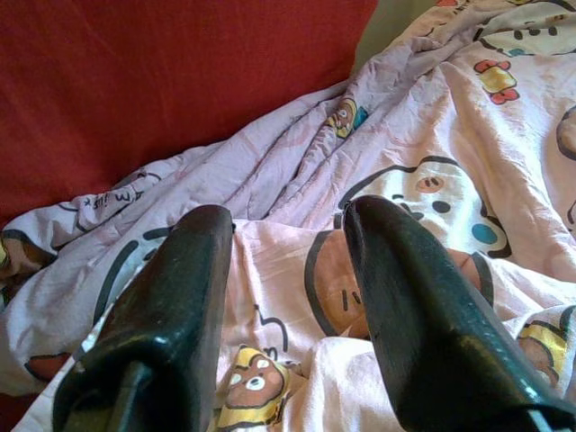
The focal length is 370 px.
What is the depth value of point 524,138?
Depth: 48 cm.
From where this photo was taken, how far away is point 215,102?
Roughly 47 cm from the viewpoint.
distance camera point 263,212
About 43 cm from the camera.
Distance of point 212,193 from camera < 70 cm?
yes
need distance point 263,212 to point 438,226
About 20 cm.
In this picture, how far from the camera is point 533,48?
The camera is 65 cm from point 533,48.
